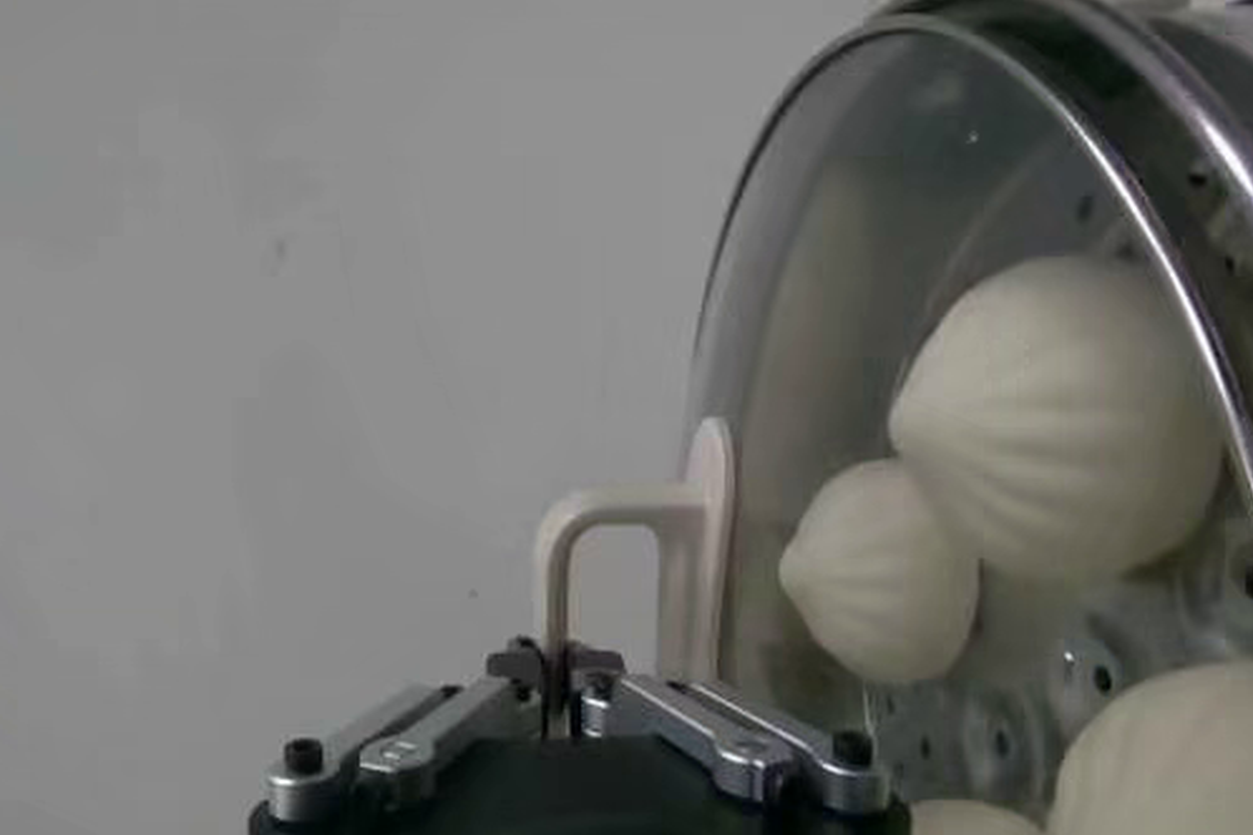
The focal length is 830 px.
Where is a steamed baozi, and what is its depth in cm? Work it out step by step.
Position in the image: (879, 577)
Edges: (816, 497), (947, 666)
Apparent size = √((947 - 816)² + (666 - 497)²) = 214 px
Actual size ≈ 6.7 cm
Distance from the camera = focal length × actual size / apparent size = 830 × 6.7 / 214 = 26.0 cm
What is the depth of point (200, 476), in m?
0.553
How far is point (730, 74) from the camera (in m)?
0.538
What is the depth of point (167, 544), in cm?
55.7
